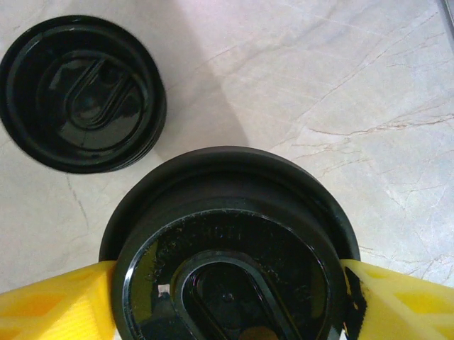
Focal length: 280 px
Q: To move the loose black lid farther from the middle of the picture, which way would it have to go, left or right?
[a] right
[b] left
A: b
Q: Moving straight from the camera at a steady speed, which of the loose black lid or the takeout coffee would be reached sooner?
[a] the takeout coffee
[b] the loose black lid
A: a
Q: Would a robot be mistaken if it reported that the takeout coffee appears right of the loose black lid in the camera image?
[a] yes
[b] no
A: b
